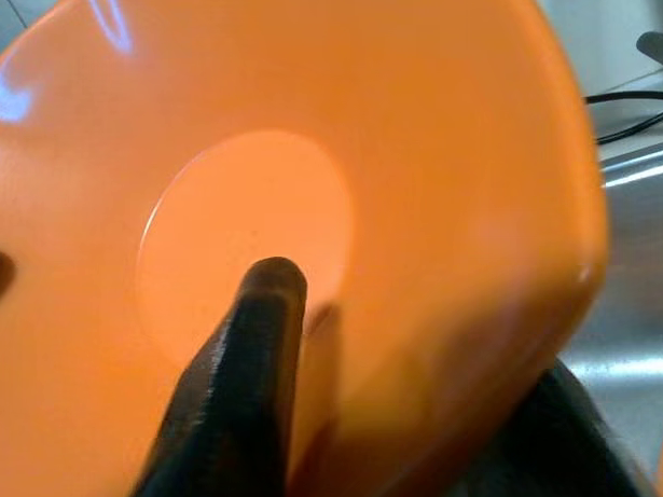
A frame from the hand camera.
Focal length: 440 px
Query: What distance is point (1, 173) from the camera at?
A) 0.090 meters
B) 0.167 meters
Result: B)
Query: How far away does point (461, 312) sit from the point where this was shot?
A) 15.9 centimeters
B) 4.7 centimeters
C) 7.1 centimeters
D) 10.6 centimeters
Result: C)
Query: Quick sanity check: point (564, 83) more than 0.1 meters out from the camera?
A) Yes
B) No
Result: B)
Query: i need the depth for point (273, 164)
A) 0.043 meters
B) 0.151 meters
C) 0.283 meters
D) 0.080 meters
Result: B)
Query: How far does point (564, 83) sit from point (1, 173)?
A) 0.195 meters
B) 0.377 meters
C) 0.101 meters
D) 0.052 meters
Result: A)
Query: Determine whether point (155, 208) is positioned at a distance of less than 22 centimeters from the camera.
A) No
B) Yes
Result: B)
